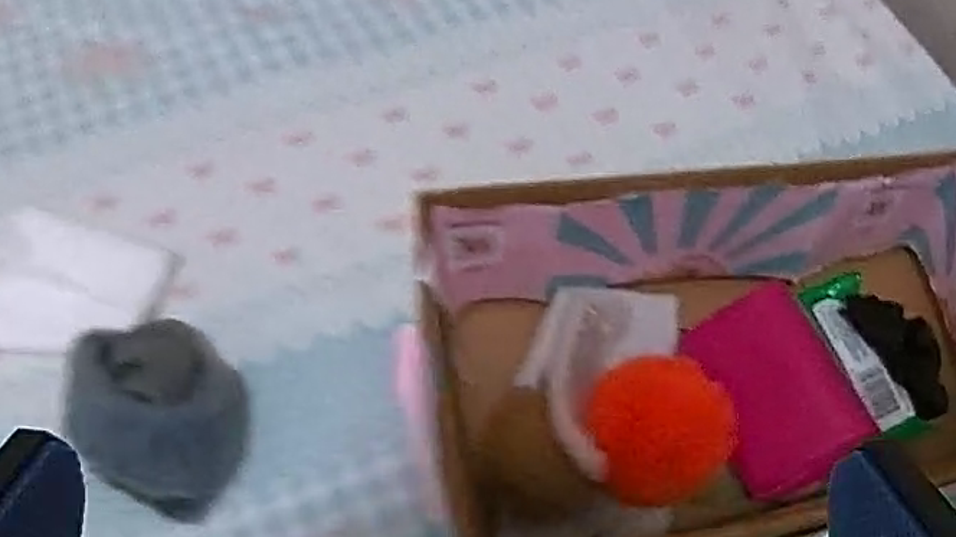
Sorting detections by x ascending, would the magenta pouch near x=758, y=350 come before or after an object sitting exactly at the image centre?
after
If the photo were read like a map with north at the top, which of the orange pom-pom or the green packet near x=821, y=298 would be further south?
the orange pom-pom
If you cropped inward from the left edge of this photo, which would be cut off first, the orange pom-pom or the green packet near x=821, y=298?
the orange pom-pom
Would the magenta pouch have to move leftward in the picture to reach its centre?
yes
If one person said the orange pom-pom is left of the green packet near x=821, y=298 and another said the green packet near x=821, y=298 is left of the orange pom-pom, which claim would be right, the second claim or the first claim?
the first claim
